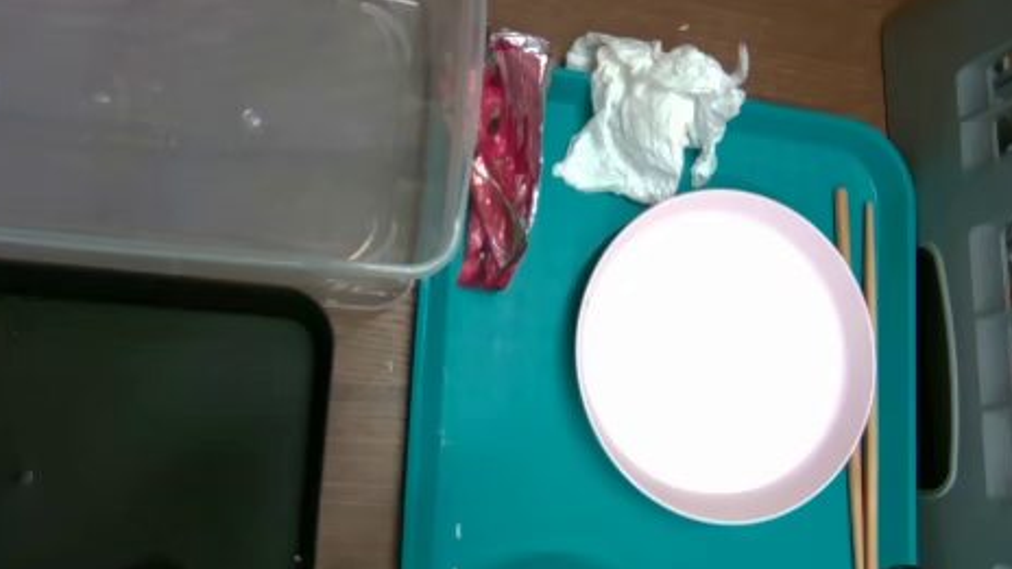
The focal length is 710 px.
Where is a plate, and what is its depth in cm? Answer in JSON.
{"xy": [723, 330], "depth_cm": 41.8}
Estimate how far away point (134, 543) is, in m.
0.33
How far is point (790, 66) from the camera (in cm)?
45.7
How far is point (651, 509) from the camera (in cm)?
39.7
